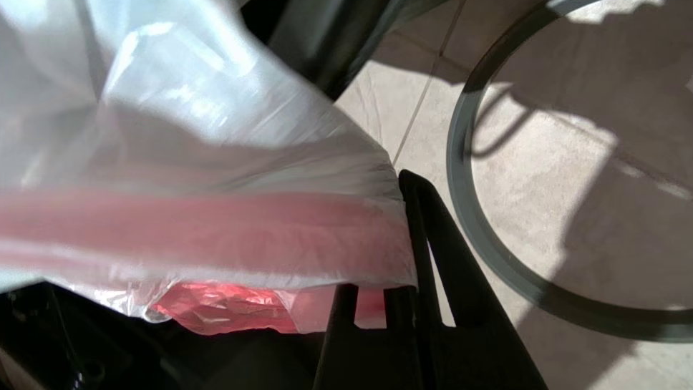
From the camera's point of view, which is nearer: the point at <507, 68> or the point at <589, 346>?
Answer:
The point at <507, 68>
Could you estimate how far the point at <553, 169> is from the camera?
Answer:
About 32.0 cm
How far away does the point at <666, 94> sit from the point where this was shot?
Answer:
About 26.7 cm
What's the depth of the point at <377, 73> in this frame?
Answer:
About 35.5 cm
Give me the direct distance from the point at <538, 85> to the point at <377, 73>.
Answer:
About 11.8 cm
Need the camera-distance difference: the point at <192, 347> minus the point at <538, 85>.
Answer:
About 13.3 cm
